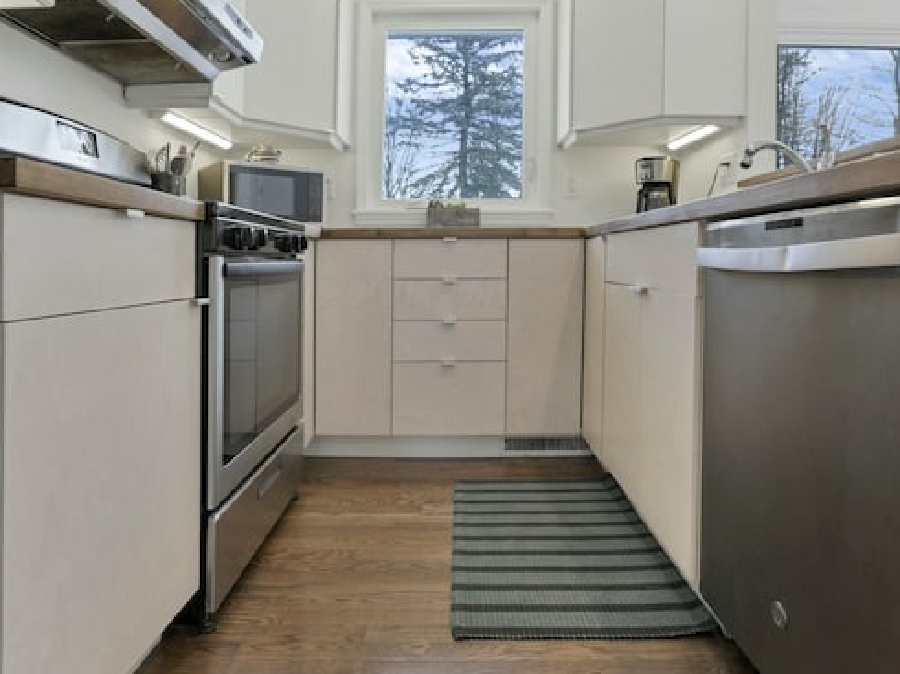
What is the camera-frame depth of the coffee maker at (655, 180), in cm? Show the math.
Edges: (655, 156), (655, 209)
True size across the line of sight ≈ 23.2 cm
Apparent size = 209 - 156 = 53 px
Focal length ≈ 650 px
Depth = focal length · true size / apparent size = 650 · 23.2 / 53 = 284.5 cm
